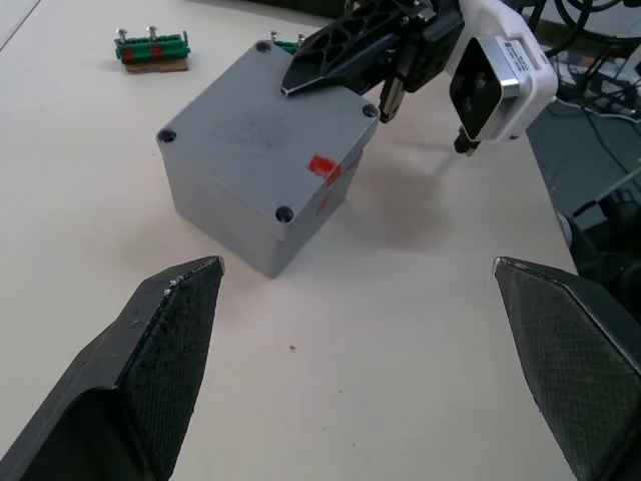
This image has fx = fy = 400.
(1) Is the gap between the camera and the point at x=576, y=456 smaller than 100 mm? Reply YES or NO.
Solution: YES
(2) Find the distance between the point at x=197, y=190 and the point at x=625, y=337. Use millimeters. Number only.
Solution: 164
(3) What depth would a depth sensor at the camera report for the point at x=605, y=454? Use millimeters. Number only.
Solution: 62
